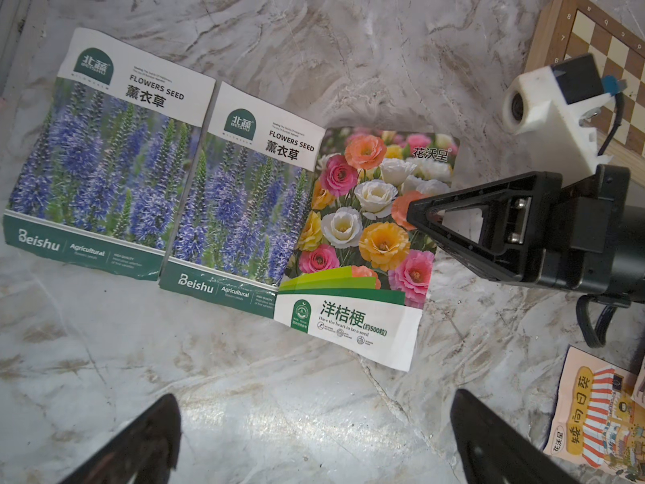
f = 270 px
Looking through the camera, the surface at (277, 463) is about 22.7 centimetres away.
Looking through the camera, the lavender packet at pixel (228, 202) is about 23.5 centimetres away.
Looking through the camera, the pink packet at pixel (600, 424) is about 30.5 centimetres away.
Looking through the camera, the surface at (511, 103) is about 21.2 centimetres away.
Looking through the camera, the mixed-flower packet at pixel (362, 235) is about 22.4 centimetres away.
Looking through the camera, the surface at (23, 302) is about 19.7 centimetres away.
